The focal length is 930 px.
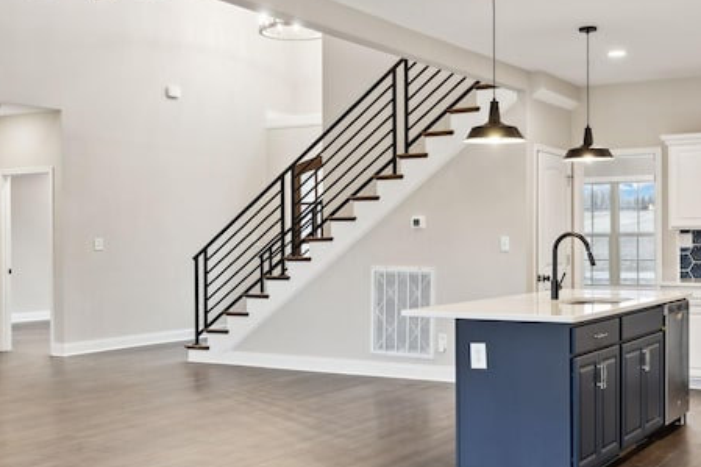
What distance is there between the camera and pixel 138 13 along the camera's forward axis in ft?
36.0

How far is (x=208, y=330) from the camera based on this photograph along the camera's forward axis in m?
9.51

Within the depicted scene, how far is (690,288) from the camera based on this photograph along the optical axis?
25.8 feet

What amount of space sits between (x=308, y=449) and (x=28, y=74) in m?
5.98

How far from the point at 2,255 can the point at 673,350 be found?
7.68 metres

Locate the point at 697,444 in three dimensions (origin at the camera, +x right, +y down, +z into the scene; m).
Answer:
(2.14, 1.30, 5.64)

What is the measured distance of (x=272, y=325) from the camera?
9.21 meters

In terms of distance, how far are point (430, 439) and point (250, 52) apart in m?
8.05

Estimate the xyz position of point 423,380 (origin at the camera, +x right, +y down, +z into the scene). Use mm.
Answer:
(659, 1318, 8263)

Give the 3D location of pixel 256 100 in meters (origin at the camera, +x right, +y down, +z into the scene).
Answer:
(-1.28, -1.82, 12.77)

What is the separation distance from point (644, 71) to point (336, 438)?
4.36 m

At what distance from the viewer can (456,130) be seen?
8.27 m

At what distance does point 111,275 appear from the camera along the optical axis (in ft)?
35.0

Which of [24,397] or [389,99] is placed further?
[389,99]

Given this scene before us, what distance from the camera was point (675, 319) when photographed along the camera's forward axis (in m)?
6.12

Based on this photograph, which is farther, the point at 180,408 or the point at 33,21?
the point at 33,21

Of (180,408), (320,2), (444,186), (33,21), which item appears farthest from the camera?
(33,21)

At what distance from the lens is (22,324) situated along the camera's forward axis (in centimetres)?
1358

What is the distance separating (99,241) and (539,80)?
17.5 ft

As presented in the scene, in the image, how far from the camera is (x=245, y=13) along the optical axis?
41.4ft

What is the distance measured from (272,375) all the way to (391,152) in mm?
2498

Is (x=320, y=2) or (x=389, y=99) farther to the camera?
(x=389, y=99)

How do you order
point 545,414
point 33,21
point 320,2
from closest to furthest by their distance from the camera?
point 545,414 → point 320,2 → point 33,21
